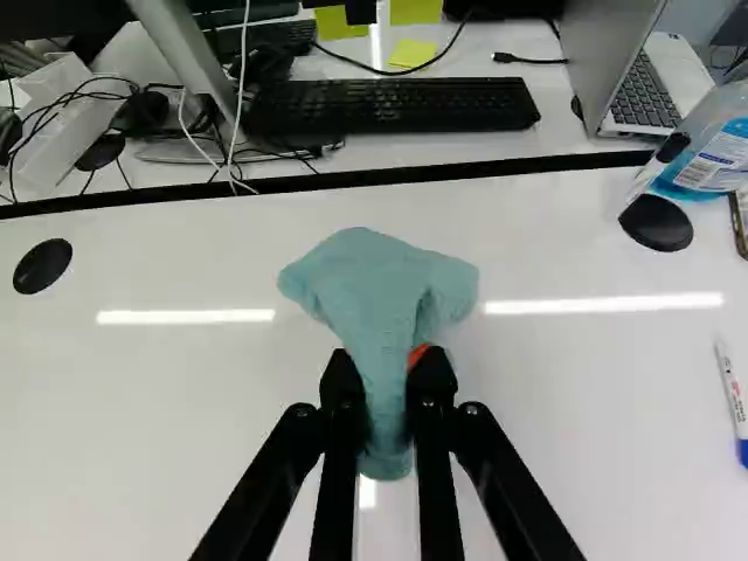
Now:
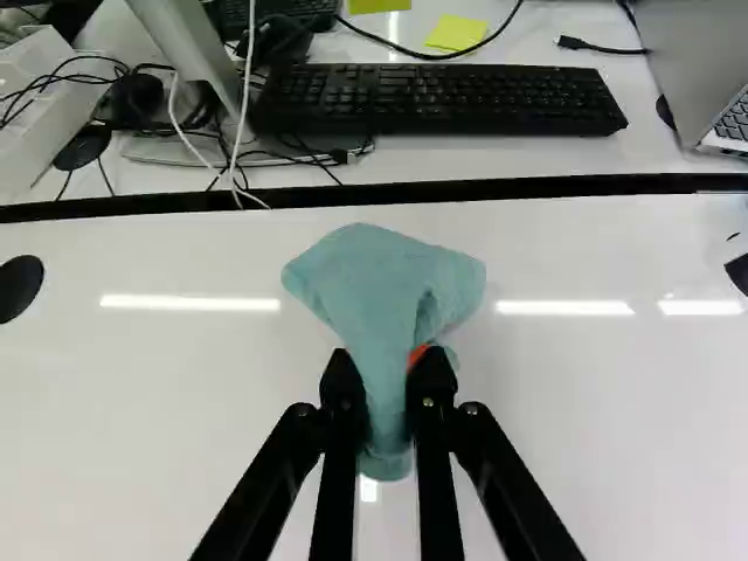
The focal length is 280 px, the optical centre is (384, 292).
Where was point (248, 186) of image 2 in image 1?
[242, 177]
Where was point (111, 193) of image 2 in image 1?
[129, 187]
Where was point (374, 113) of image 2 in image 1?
[343, 117]
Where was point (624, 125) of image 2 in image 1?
[537, 118]
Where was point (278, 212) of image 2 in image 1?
[266, 196]
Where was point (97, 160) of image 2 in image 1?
[115, 161]
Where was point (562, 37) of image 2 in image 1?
[496, 54]
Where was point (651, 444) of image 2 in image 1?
[553, 347]
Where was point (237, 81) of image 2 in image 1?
[233, 94]
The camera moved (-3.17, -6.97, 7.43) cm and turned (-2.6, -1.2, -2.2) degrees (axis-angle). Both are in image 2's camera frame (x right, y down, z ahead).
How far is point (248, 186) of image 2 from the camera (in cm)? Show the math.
Same point in image 1: (242, 177)
Lens distortion: small
Without the rotation = (242, 177) rotated by (2.6, 1.2, 2.2) degrees = (251, 158)
Parallax in y = 158 − 186 = -28 px
Pixels from centre = 158 − 292 = -134 px
Depth = (focal length × move down − pixels from centre × move ahead) / parallax = (280 × (-6.97) − (-134) × 7.43) / (-28) = (-1951.6 − (-995.62)) / (-28) = -955.98 / (-28) = 34.1 cm
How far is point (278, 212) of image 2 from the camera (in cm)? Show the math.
Same point in image 1: (266, 196)
Lens distortion: small
Without the rotation = (266, 196) rotated by (2.6, 1.2, 2.2) degrees = (275, 178)
Parallax in y = 178 − 212 = -34 px
Pixels from centre = 178 − 292 = -114 px
Depth = (focal length × move down − pixels from centre × move ahead) / parallax = (280 × (-6.97) − (-114) × 7.43) / (-34) = (-1951.6 − (-847.02)) / (-34) = -1104.58 / (-34) = 32.5 cm
